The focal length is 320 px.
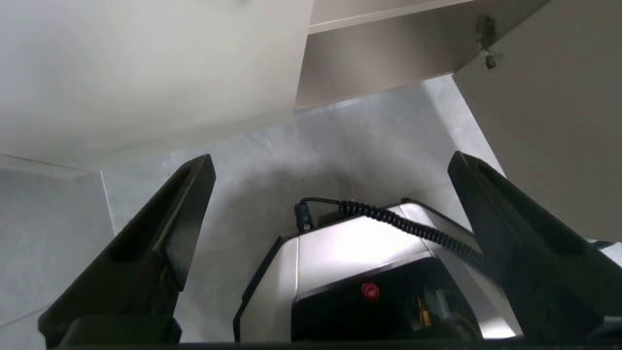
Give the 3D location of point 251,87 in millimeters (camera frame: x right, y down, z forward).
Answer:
(-79, -122, 423)

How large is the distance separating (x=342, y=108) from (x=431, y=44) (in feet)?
0.809

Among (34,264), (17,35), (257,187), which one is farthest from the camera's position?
(257,187)

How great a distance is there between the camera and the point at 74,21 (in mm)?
216

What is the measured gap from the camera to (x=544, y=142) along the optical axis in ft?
1.896

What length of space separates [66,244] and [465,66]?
2.759 feet

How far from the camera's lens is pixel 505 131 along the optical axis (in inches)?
25.75

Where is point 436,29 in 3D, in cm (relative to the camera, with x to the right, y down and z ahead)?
(24.6, -29.0, 61.5)

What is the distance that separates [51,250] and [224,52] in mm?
442

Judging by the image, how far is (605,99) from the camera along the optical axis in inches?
17.55

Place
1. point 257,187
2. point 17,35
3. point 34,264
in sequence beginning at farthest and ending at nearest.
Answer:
1. point 257,187
2. point 34,264
3. point 17,35

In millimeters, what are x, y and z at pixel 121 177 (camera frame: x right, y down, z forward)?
(-410, -2, 686)

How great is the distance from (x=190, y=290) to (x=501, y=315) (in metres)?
0.605

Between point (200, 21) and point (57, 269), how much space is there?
0.482m

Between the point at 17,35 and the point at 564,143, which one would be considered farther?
the point at 564,143

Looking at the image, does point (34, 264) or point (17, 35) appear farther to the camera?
point (34, 264)

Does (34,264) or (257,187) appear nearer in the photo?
(34,264)

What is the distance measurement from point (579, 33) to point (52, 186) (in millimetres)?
854

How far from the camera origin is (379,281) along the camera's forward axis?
50.7 cm

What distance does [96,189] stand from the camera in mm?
665

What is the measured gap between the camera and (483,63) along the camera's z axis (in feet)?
2.078

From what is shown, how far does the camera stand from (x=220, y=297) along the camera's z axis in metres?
0.703

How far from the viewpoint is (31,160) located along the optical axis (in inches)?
17.81
